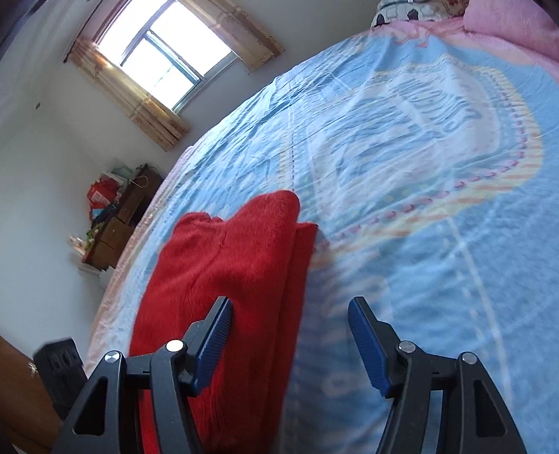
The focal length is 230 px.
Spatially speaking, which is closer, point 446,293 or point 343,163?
point 446,293

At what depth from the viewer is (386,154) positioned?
180 millimetres

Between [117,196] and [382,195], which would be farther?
[117,196]

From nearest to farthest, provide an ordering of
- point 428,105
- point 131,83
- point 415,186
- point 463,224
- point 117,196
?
point 463,224 → point 415,186 → point 428,105 → point 131,83 → point 117,196

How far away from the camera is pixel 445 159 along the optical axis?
13.4 centimetres

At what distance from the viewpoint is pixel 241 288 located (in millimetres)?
129

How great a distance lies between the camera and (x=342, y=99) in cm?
30.8

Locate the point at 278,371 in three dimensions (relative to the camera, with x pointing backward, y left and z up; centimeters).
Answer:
(-11.6, 0.1, -8.5)

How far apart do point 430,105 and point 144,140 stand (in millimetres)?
2585

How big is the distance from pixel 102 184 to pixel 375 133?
2.672m

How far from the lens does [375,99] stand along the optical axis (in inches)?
9.73

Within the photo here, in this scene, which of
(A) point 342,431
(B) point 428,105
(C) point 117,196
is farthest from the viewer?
(C) point 117,196

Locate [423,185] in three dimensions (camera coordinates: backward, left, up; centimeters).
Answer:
(-13.8, -10.2, 3.1)

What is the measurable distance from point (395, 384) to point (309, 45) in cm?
206.1

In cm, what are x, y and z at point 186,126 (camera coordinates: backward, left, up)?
(-192.1, 89.1, 97.7)

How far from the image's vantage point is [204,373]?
2.76 inches

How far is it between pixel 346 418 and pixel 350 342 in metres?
0.045

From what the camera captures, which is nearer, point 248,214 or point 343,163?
point 248,214

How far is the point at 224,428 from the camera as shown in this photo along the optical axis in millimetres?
81

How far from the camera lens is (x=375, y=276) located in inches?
5.02

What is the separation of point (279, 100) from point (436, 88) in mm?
464

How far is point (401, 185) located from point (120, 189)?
2629mm

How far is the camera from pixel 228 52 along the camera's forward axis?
1546 mm
